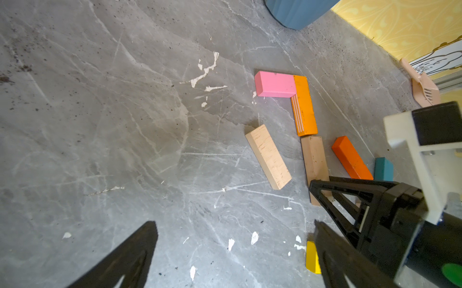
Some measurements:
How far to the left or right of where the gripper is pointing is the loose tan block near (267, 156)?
right 4.3 centimetres
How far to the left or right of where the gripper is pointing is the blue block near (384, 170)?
right 27.6 centimetres
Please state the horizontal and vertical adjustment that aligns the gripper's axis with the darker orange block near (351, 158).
right 19.3 centimetres; down 5.7 centimetres
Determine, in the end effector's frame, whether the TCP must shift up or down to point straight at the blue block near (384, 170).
down
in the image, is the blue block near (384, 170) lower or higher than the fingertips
higher
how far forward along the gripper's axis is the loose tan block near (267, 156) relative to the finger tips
around 10.5 centimetres
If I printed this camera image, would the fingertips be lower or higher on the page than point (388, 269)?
higher
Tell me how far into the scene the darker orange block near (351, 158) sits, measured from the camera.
around 26.2 centimetres
